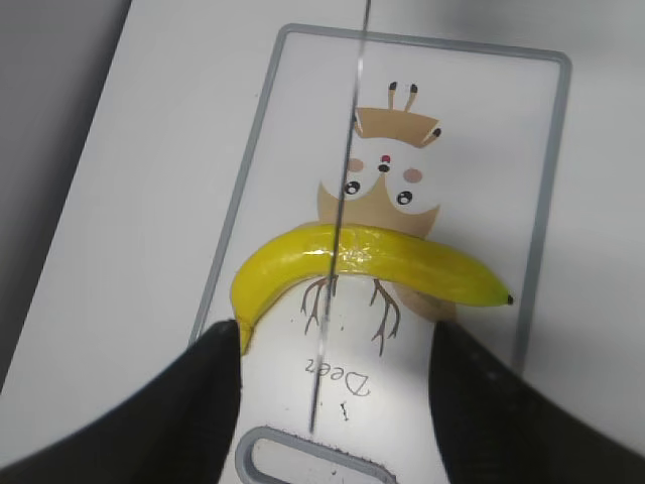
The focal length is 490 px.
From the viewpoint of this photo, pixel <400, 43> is 36.9 cm away.
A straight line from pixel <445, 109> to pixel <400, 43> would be 6.3 cm long.
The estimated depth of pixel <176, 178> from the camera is 39.2 cm.
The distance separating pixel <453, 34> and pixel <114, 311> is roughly 32.9 cm.
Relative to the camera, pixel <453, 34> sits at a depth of 36.0 cm.
